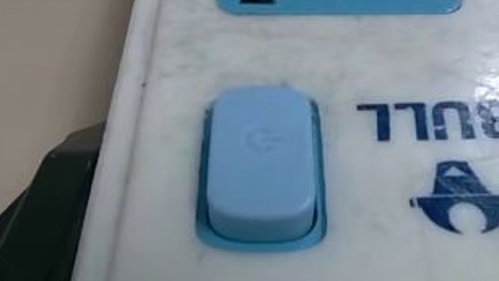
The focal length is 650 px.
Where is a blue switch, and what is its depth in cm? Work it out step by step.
Location: (260, 197)
Edges: (202, 168), (319, 168)
Apparent size = 319 − 202 = 117 px
Physical size ≈ 1.2 cm
Distance = focal length × physical size ÷ apparent size = 650 × 1.2 ÷ 117 = 6.7 cm
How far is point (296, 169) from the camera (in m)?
0.063
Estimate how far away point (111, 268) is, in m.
0.060
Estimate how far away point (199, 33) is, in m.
0.082
